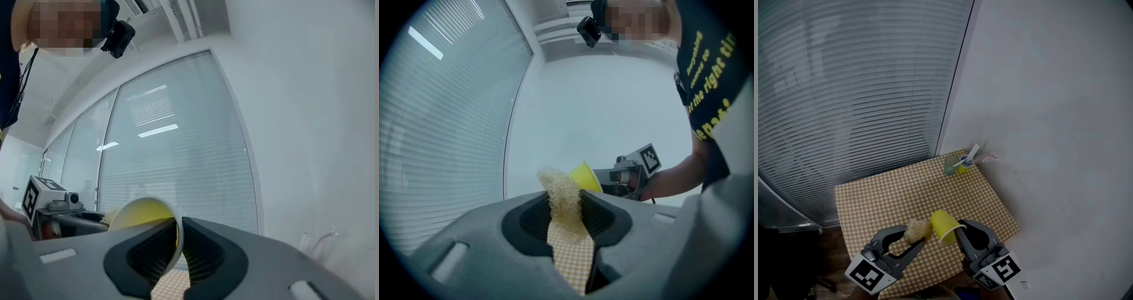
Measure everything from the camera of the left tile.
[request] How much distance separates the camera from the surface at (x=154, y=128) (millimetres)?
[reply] 752 mm
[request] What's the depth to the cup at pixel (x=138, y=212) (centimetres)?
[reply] 11.4 cm
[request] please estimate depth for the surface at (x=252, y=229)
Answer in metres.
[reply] 0.405 m
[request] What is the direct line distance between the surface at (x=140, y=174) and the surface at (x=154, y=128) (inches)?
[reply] 12.4 in
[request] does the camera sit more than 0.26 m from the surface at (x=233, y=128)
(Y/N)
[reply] Y
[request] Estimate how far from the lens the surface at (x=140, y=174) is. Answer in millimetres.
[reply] 668 mm
